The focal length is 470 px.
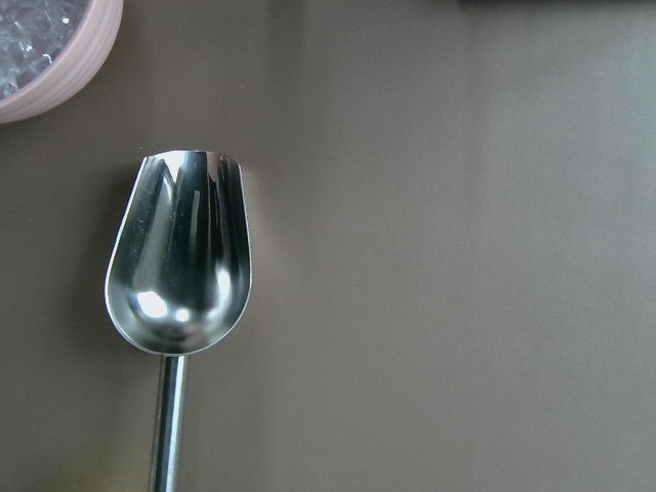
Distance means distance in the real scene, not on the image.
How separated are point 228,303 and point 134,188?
0.105 metres

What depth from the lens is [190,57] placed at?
0.361 metres

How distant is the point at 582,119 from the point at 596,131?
0.014 metres

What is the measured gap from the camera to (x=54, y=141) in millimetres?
361

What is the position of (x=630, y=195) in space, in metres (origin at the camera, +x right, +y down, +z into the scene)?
(0.230, -0.038, 0.361)

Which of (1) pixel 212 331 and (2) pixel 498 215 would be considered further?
(2) pixel 498 215

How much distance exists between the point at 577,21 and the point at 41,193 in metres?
0.430

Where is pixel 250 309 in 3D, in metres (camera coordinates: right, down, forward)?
(-0.060, 0.049, 0.362)

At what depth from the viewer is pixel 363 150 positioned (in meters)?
0.361

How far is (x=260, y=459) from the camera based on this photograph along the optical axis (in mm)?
363

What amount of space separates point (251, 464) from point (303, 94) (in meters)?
0.286

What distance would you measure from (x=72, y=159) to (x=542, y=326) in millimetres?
381

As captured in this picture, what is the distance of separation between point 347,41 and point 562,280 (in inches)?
9.63

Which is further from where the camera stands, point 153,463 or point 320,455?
point 320,455

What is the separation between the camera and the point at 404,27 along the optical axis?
36.0cm

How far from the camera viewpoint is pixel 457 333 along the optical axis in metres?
0.362

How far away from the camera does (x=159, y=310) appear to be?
1.099 ft

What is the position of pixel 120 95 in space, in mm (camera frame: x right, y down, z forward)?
(-159, -113, 361)

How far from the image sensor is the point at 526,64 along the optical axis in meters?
0.360

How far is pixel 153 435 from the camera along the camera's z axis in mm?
361
